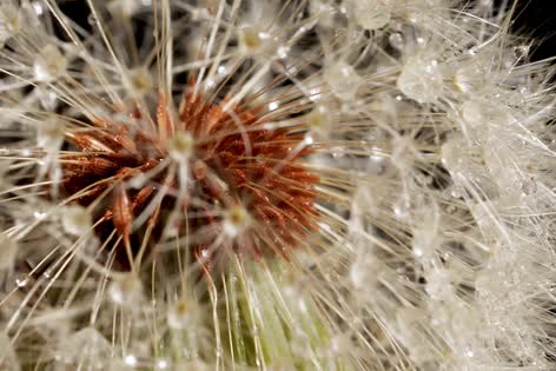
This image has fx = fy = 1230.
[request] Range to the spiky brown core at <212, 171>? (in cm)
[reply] 6.8
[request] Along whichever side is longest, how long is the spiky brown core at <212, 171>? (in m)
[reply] 0.014
